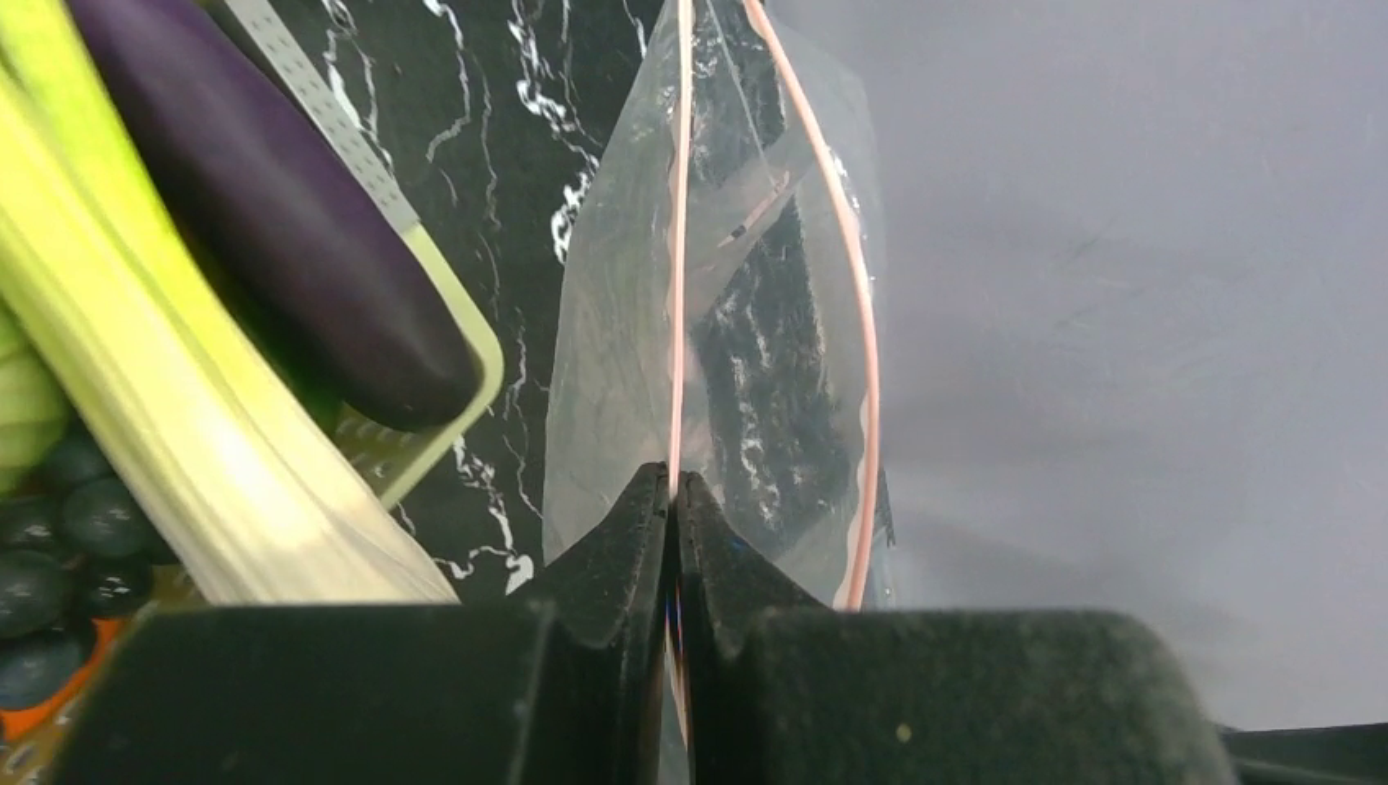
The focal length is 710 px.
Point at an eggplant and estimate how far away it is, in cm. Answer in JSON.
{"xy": [252, 179], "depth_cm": 18.3}
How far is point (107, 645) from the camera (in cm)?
19.0
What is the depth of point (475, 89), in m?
0.344
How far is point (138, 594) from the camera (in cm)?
18.1
